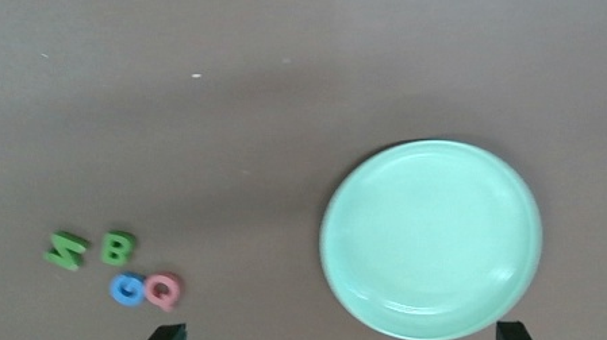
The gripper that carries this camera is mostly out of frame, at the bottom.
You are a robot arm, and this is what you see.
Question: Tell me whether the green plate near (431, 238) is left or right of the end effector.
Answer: right

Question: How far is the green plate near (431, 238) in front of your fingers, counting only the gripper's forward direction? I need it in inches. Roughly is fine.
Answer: 13 inches

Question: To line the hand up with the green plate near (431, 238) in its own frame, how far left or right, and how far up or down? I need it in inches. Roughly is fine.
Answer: right by 3 inches, down by 3 inches

